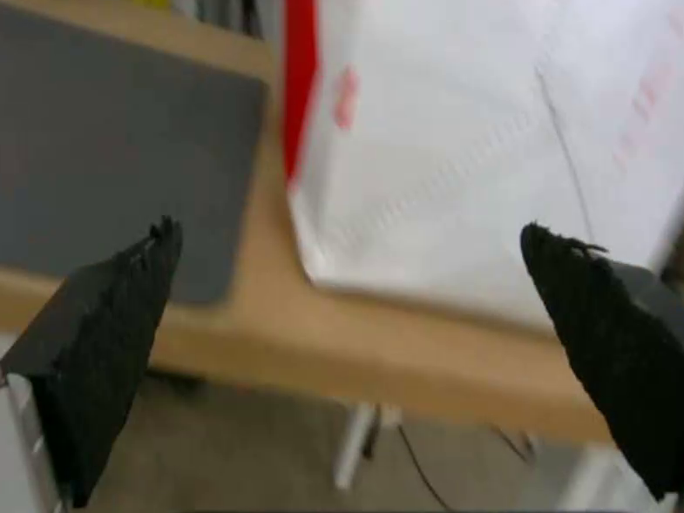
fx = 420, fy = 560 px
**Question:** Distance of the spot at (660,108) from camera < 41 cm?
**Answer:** yes

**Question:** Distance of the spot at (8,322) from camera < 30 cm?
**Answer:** yes

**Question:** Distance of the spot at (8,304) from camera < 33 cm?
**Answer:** yes

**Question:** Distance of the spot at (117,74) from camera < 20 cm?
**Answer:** no

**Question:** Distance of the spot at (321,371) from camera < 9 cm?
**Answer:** no

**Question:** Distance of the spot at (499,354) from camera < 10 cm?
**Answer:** no

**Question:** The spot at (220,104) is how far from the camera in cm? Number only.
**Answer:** 44.1

